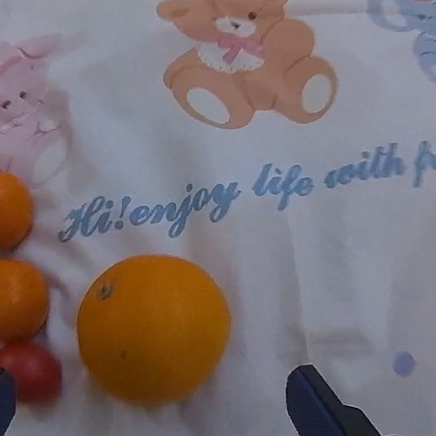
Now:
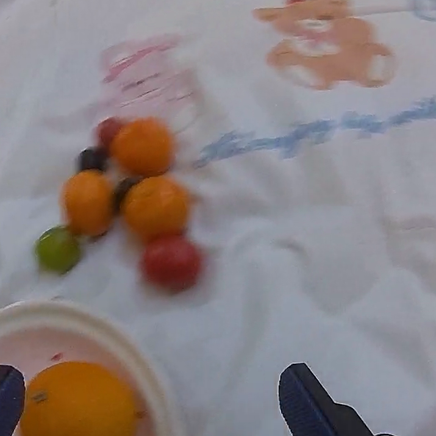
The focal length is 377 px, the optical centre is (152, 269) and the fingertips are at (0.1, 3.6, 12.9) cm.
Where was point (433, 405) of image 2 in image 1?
out of view
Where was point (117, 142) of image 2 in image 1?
out of view
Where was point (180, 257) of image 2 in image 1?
[34, 369]
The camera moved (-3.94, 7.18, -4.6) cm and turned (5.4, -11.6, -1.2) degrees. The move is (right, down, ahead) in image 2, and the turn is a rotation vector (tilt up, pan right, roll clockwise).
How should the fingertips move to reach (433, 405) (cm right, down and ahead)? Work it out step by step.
Same point in image 1: out of view, so can't triangulate
Estimated depth: about 13.3 cm
Right of the camera: about 13.3 cm
Down from the camera: about 6.5 cm
From the fingertips = (right, down, depth) - fingertips = (13.3, 6.5, 13.3) - (0.1, 3.6, 12.9) = (13.2, 2.9, 0.4) cm
If I closed now, would that point be between the fingertips? no
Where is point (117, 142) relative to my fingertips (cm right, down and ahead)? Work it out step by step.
Same point in image 1: out of view, so can't triangulate
Estimated depth: about 25.7 cm
Right of the camera: about -2.5 cm
Down from the camera: about -9.0 cm
From the fingertips = (right, down, depth) - fingertips = (-2.5, -9.0, 25.7) - (0.1, 3.6, 12.9) = (-2.6, -12.6, 12.8) cm
If I closed now, would that point be between the fingertips? no
